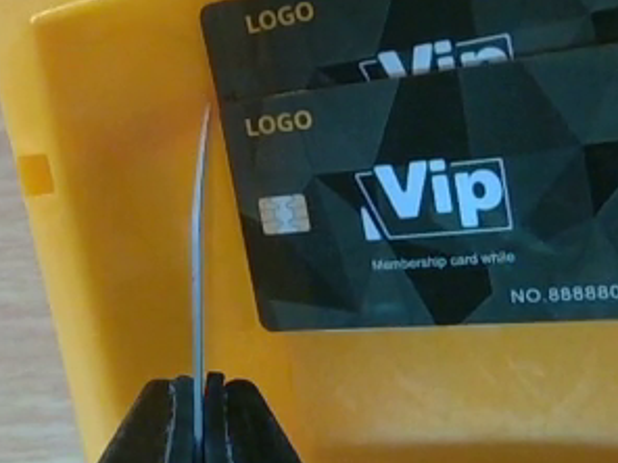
depth of point (74,388)
Roughly is fine.
=> about 0.14 meters
Say whether point (458,366) sits closer to the lens than point (7,357) does. Return a boolean.
=> true
Range to point (153,88)? Roughly is fine.
=> about 0.16 meters
what is distance of point (249,105) to the camera
Roughly is fine.
=> about 0.18 meters
depth of point (552,353)
Roughly is fine.
=> about 0.20 meters
Give me the depth of point (577,284). Roughly is fine.
=> about 0.17 meters
what's the real distance point (7,357) to point (552,353)
Roughly is fine.
=> about 0.16 meters
